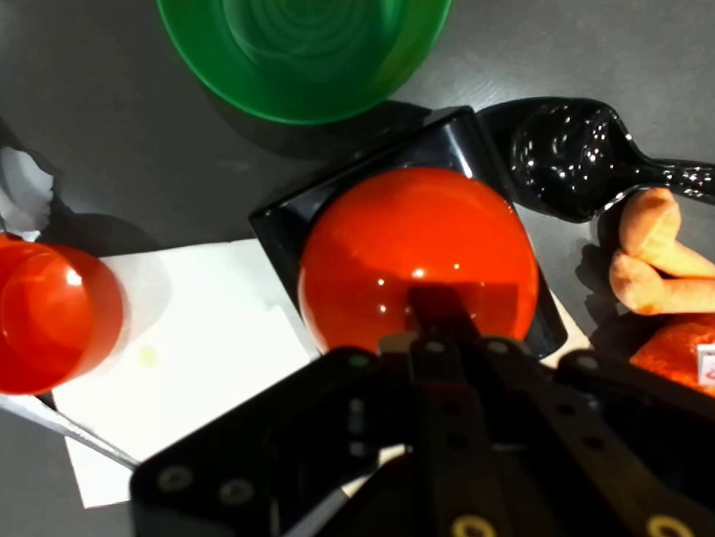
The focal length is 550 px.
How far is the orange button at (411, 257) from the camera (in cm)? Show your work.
Physical size ≈ 8.2 cm
Opposite edges: (299, 267), (532, 248)
Apparent size = √((532 − 299)² + (267 − 248)²) = 234 px
Distance from the camera = focal length × physical size ÷ apparent size = 550 × 8.2 ÷ 234 = 19.3 cm
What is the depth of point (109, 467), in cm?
32.7
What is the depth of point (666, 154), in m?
0.278
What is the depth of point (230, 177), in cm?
28.3
